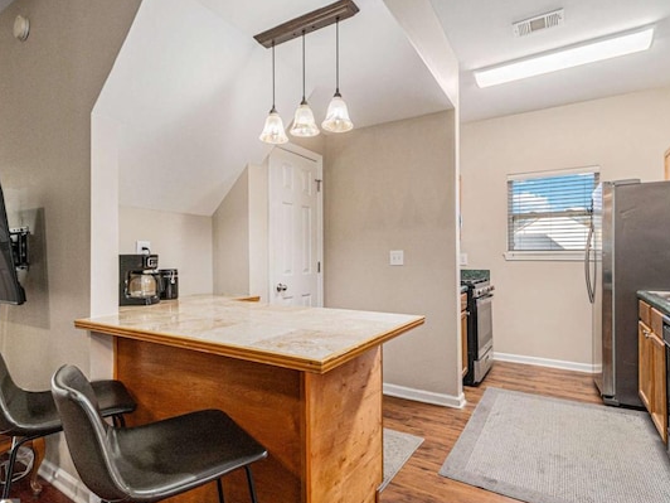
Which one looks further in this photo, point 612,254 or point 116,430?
point 612,254

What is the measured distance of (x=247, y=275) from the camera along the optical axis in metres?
2.84

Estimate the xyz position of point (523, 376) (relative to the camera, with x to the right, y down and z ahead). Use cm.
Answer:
(188, 124, 365)

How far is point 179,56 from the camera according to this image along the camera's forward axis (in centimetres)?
191

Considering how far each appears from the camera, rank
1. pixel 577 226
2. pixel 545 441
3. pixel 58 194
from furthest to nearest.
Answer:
pixel 577 226 → pixel 545 441 → pixel 58 194

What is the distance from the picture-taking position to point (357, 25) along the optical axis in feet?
6.41

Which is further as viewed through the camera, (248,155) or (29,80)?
(248,155)

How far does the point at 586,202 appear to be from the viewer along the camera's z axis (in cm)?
381

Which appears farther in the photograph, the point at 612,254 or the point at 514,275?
the point at 514,275

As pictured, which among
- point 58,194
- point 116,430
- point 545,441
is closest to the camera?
point 116,430

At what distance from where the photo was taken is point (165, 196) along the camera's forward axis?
2.55 metres

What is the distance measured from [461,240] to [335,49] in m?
2.95

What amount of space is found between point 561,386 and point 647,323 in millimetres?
1131

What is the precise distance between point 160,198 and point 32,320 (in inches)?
39.6

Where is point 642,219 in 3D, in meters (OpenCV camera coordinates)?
(2.32, -0.24, 2.76)

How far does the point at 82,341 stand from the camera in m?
1.82

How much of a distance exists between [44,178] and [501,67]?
3.37 m

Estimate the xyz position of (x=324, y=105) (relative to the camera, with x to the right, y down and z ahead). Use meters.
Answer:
(-0.08, -1.11, 2.86)

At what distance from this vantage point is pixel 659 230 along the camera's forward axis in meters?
2.72

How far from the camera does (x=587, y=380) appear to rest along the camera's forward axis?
3.51 metres

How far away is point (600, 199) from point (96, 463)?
12.0 feet

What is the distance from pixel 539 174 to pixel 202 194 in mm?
3452

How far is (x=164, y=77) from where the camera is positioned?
6.33 feet
